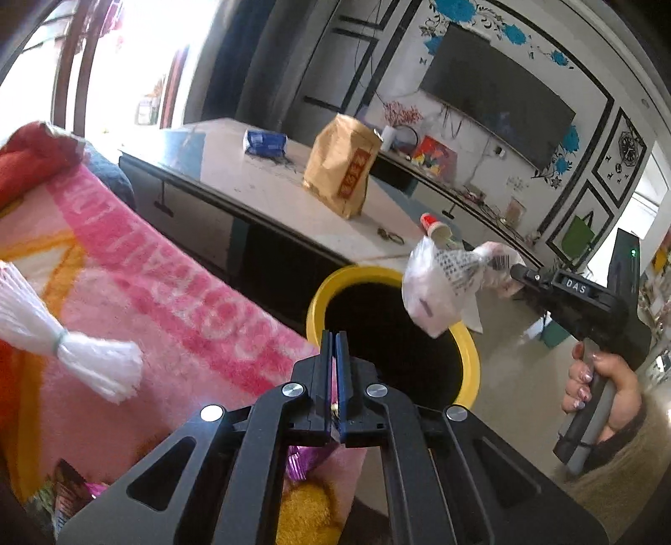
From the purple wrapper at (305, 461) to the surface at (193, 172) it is 73 cm.
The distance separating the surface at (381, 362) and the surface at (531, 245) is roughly 217 cm.
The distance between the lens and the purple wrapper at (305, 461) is 12 cm.
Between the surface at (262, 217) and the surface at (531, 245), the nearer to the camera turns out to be the surface at (262, 217).
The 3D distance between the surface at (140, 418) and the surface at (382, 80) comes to 236 cm.
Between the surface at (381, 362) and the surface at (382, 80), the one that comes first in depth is the surface at (381, 362).
